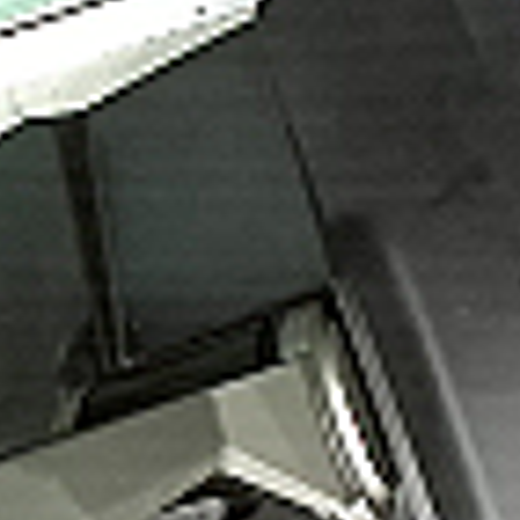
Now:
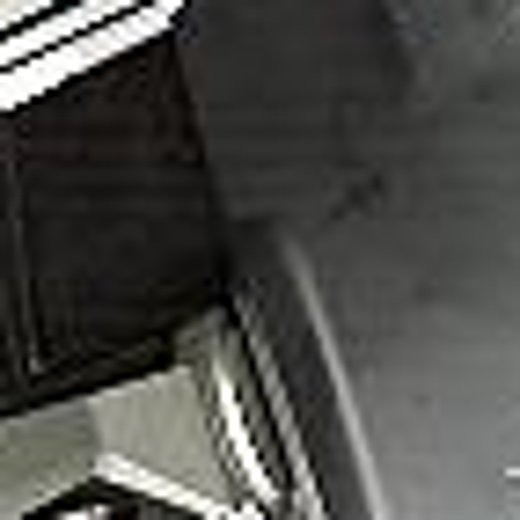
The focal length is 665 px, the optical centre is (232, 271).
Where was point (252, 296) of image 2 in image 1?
[354, 291]
